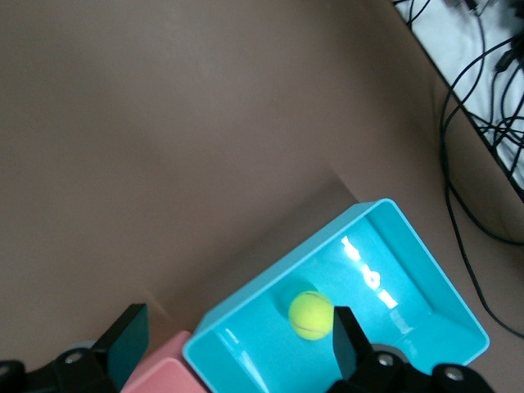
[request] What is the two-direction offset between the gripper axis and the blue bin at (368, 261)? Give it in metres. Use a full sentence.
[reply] In the gripper frame, pointing the fingers straight at the blue bin at (368, 261) calls for a shift of 0.177 metres to the right and 0.077 metres down.
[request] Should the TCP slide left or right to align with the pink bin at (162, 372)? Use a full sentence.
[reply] The lateral correction needed for the pink bin at (162, 372) is to the left.
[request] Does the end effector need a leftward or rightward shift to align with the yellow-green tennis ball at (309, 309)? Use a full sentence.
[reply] To bring the tool in line with the yellow-green tennis ball at (309, 309), nudge it right.
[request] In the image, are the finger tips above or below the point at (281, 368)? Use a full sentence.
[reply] The finger tips appear above the point at (281, 368) in the image.
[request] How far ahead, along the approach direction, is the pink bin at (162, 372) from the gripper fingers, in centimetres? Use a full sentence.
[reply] The approach depth from the fingertips to the pink bin at (162, 372) is about 20.6 centimetres.
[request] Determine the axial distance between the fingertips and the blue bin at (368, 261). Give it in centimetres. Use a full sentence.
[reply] Along the gripper's pointing direction, the blue bin at (368, 261) lies ahead of the fingertips by 32.0 centimetres.
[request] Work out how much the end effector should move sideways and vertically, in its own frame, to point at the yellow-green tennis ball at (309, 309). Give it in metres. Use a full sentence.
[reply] The alignment correction needed for the yellow-green tennis ball at (309, 309) in the gripper's own frame is 0.075 metres to the right and 0.119 metres down.
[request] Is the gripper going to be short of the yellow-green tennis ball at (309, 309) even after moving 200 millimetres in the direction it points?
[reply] yep
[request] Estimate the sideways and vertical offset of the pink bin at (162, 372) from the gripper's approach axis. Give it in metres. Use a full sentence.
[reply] The sideways and vertical offset from the gripper's axis to the pink bin at (162, 372) is 0.113 metres to the left and 0.182 metres down.
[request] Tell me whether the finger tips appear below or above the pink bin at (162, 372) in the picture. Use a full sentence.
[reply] The finger tips appear above the pink bin at (162, 372) in the picture.
